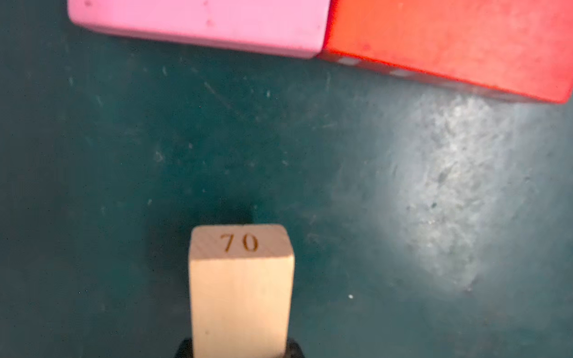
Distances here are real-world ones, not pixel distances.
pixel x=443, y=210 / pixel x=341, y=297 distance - 0.038 m.
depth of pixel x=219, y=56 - 0.079 m.
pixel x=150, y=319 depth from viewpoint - 0.095 m.
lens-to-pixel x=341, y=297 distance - 0.100 m.
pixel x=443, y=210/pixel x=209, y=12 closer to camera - Pixel x=209, y=12.
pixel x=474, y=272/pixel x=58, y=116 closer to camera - Pixel x=58, y=116.
